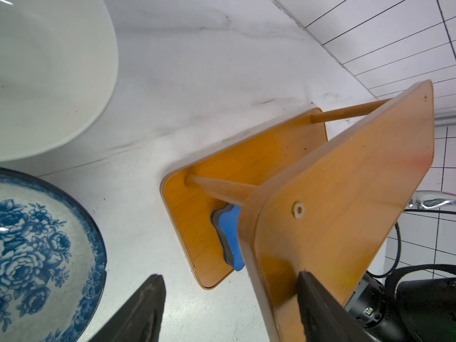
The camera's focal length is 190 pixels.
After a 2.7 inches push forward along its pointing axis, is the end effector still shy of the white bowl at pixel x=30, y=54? yes
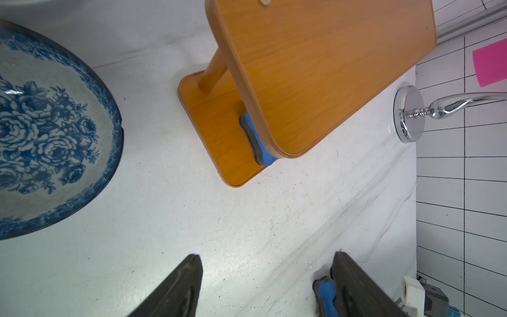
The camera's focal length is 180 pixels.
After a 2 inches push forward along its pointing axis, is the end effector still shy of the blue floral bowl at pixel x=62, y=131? yes
